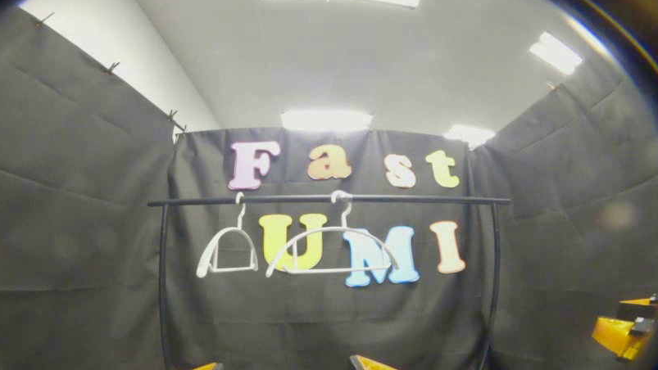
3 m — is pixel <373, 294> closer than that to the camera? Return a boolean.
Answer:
True
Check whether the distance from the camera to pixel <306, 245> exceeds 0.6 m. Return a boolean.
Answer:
True
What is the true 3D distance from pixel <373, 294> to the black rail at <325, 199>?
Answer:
About 0.83 m.
